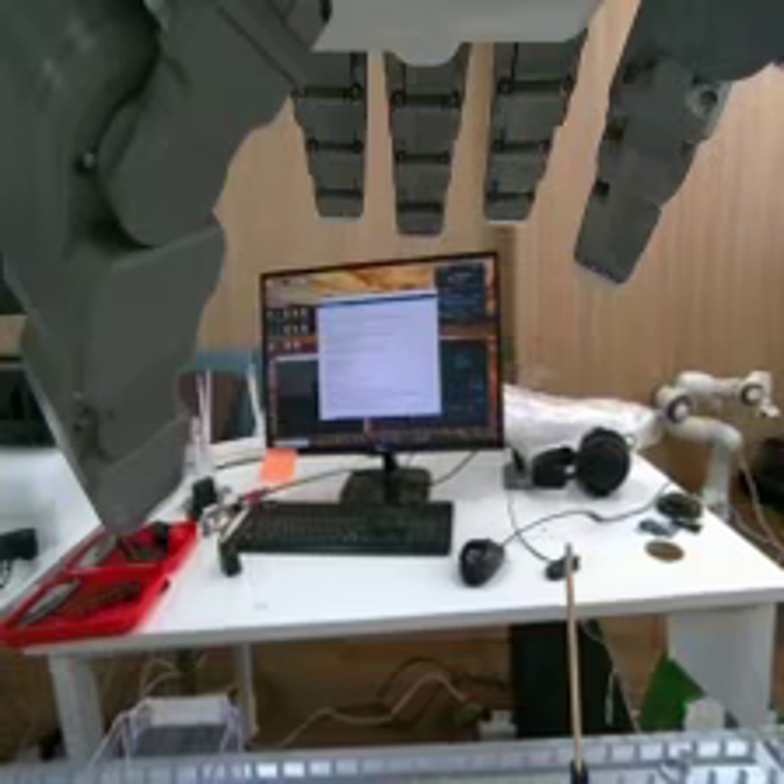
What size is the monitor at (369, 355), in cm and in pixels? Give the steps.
True size ≈ 51.5 cm
Edge pixels: (266, 360), (497, 351)
Size in the image = sqrt((497 - 266)^2 + (360 - 351)^2) = 231 px
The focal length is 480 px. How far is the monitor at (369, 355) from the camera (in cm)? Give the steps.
Distance = focal length * true size / size in the image = 480 * 51.5 / 231 = 107.0 cm
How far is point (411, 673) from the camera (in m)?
1.717
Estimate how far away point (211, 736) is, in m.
0.415
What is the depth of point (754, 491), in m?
2.615
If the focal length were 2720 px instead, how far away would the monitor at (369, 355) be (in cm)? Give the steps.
Distance = focal length * true size / size in the image = 2720 * 51.5 / 231 = 606.4 cm
